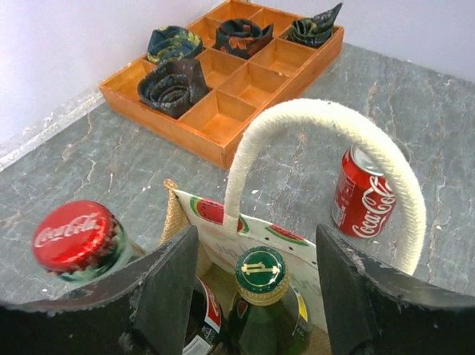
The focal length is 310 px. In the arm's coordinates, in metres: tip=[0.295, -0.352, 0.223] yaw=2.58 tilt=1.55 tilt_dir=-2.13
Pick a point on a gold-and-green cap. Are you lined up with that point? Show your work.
Gold-and-green cap: pixel (260, 269)
Spot straight below the gripper: (260, 256)
Gap right in the picture ≈ 0.000 m
Gap up in the picture ≈ -0.007 m
Picture right, in the arm's axes = (cos(yaw), sin(yaw)) = (cos(2.58), sin(2.58)) = (-0.846, 0.533)
Picture up, in the arm's axes = (-sin(yaw), cos(yaw)) = (-0.533, -0.846)
Move = gap right · picture right + gap up · picture up = 0.000 · (-0.846, 0.533) + (-0.007) · (-0.533, -0.846) = (0.004, 0.006) m
Target = tip + move = (0.295, -0.352) + (0.004, 0.006) = (0.299, -0.346) m
Distance to move = √(0.004² + 0.006²) = 0.007 m
Lined up (within 0.02 m)? 0.007 < 0.02, so yes
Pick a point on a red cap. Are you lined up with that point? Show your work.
Red cap: pixel (74, 236)
Spot straight below the gripper: (260, 256)
Gap right in the picture ≈ -0.057 m
Gap up in the picture ≈ -0.024 m (as if seen from straight overhead; perspective puts the point's pixel above the landing spot)
Picture right, in the arm's axes = (cos(yaw), sin(yaw)) = (cos(2.58), sin(2.58)) = (-0.846, 0.533)
Picture up, in the arm's axes = (-sin(yaw), cos(yaw)) = (-0.533, -0.846)
Move = gap right · picture right + gap up · picture up = -0.057 · (-0.846, 0.533) + (-0.024) · (-0.533, -0.846) = (0.061, -0.010) m
Target = tip + move = (0.295, -0.352) + (0.061, -0.010) = (0.356, -0.362) m
Distance to move = √(0.061² + (-0.010)²) = 0.062 m
Lined up (within 0.02 m)? 0.062 ≥ 0.02, so no
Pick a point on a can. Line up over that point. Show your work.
Can: pixel (364, 204)
Spot straight below the gripper: (260, 256)
Gap right in the picture ≈ 0.093 m
Gap up in the picture ≈ 0.100 m
Picture right, in the arm's axes = (cos(yaw), sin(yaw)) = (cos(2.58), sin(2.58)) = (-0.846, 0.533)
Picture up, in the arm's axes = (-sin(yaw), cos(yaw)) = (-0.533, -0.846)
Move = gap right · picture right + gap up · picture up = 0.093 · (-0.846, 0.533) + 0.100 · (-0.533, -0.846) = (-0.132, -0.035) m
Target = tip + move = (0.295, -0.352) + (-0.132, -0.035) = (0.163, -0.387) m
Distance to move = √((-0.132)² + (-0.035)²) = 0.137 m
Lined up before moving (within 0.02 m)? 0.137 ≥ 0.02, so no
